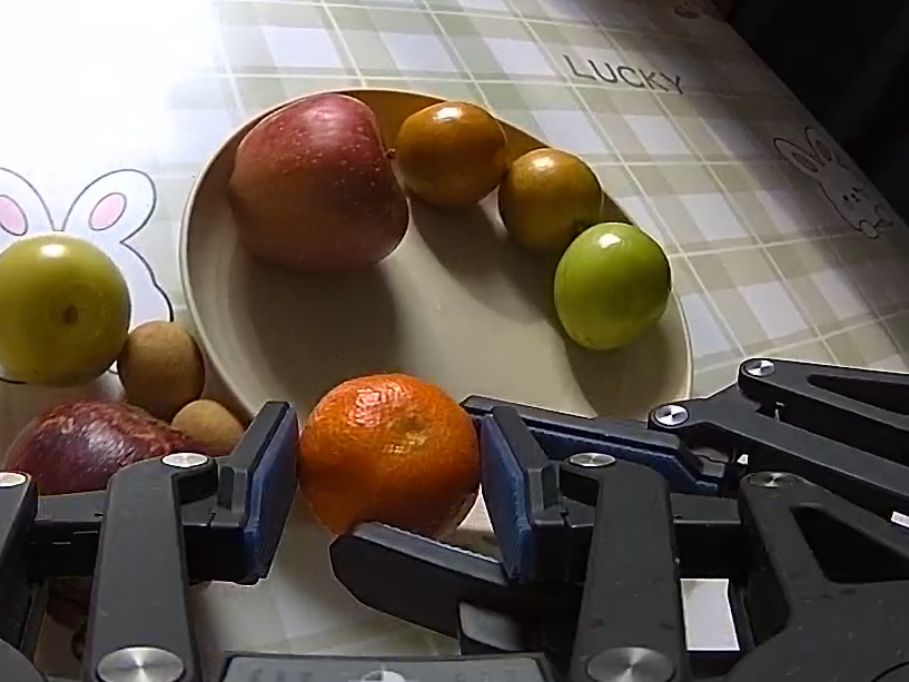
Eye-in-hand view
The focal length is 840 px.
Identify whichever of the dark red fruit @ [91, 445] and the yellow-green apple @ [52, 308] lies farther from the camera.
The yellow-green apple
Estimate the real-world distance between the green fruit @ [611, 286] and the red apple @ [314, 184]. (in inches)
4.6in
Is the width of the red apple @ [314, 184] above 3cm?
Yes
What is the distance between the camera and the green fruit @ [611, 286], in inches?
11.9in
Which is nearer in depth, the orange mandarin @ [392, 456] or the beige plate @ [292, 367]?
The orange mandarin
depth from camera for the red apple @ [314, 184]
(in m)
0.268m
